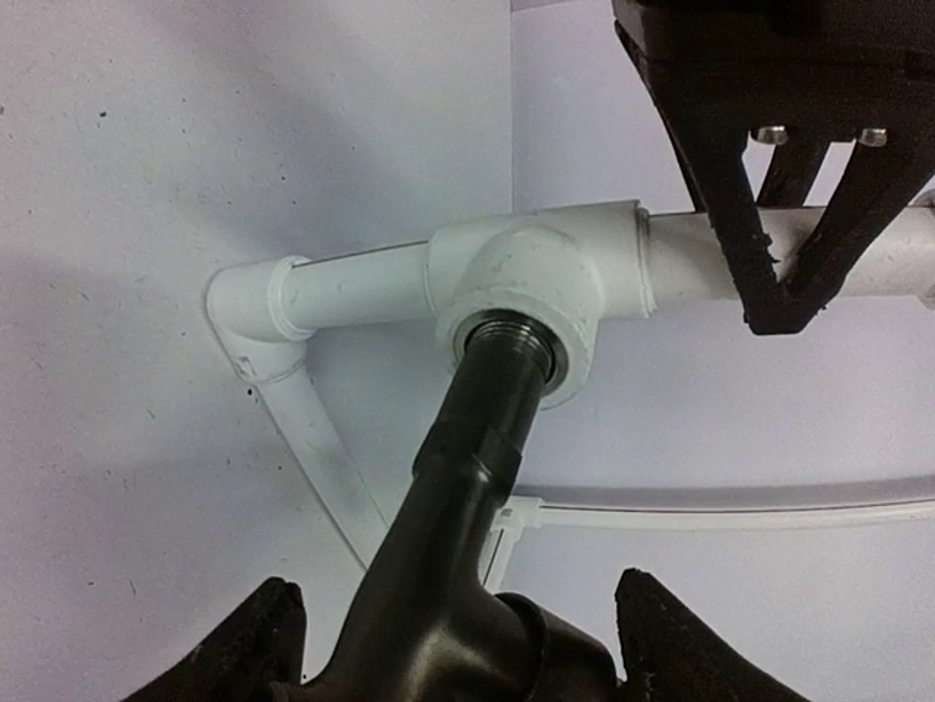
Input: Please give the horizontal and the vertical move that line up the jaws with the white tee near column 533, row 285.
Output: 16 millimeters right, 50 millimeters up
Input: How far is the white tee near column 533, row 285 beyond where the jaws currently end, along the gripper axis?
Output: 49 millimeters
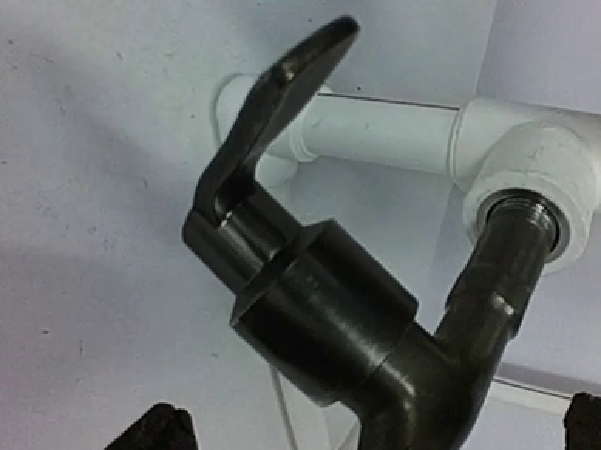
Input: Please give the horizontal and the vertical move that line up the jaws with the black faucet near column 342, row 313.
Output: 9 millimeters left, 19 millimeters up
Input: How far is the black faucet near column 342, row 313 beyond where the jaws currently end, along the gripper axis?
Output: 15 millimeters
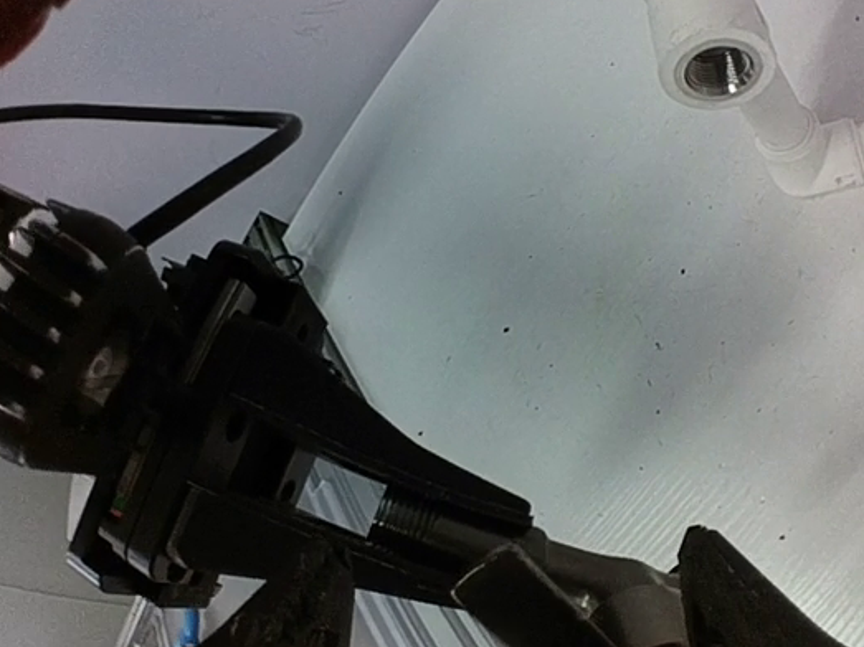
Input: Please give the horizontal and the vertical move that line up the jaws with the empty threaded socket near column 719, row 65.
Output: 63 millimeters right, 76 millimeters up
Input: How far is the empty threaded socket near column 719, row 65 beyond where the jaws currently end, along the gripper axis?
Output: 113 millimeters
